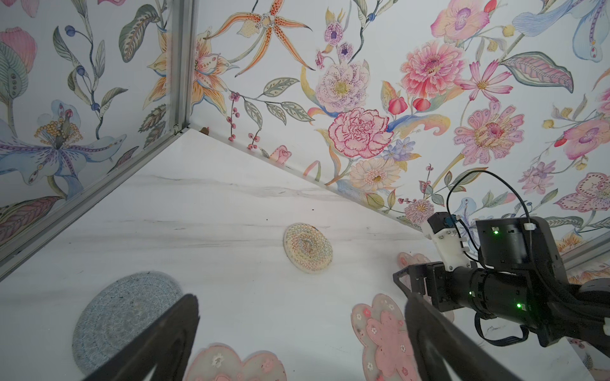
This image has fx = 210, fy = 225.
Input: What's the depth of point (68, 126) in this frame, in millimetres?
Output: Maybe 318 mm.
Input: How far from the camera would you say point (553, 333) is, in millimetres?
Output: 248 mm.
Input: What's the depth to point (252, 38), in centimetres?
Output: 46 cm from the camera.
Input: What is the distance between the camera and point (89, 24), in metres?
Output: Roughly 0.29 m.
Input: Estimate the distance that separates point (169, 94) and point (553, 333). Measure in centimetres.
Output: 76 cm
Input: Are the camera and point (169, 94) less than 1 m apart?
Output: Yes.
